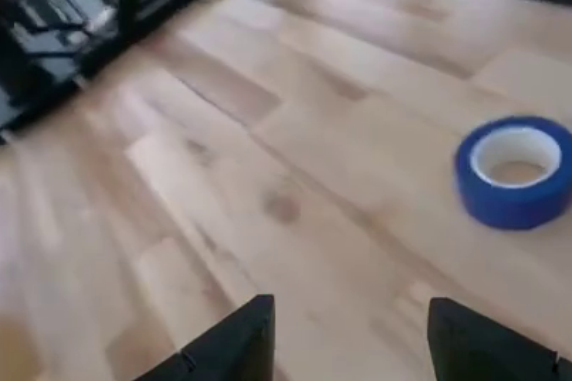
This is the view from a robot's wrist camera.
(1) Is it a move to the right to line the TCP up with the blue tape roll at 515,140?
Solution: yes
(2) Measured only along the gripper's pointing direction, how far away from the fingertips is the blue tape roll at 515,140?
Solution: 171 millimetres in the pointing direction.
